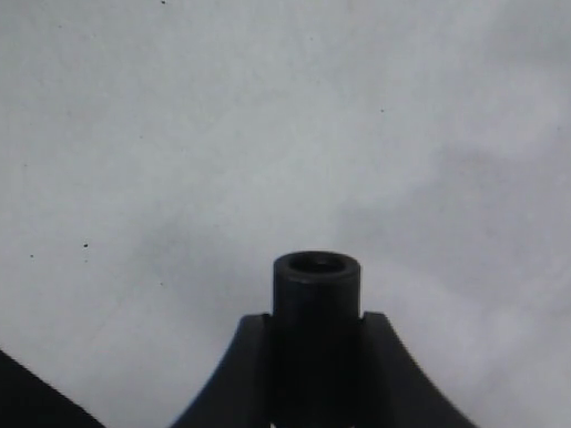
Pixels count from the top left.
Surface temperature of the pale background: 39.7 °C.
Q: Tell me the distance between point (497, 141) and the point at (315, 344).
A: 15.2 cm
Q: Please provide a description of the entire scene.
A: A pale grey, softly shadowed surface fills most of the view and is dotted with a few tiny dark specks. A black cylindrical part with a hollow end rises from the bottom edge, with a dark sloping shape on either side of it. Another black area cuts across the lower left corner.
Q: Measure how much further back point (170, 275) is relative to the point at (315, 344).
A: 13.0 cm
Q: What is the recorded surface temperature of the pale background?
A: The recorded surface temperature is 39.7 °C.
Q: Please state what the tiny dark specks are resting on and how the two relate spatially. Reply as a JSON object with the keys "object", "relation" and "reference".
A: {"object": "tiny dark specks", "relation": "on", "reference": "pale grey surface"}
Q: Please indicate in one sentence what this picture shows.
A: The picture shows a black, hollow-ended cylindrical part in front of a nearly bare, pale grey surface with a few tiny dark specks.
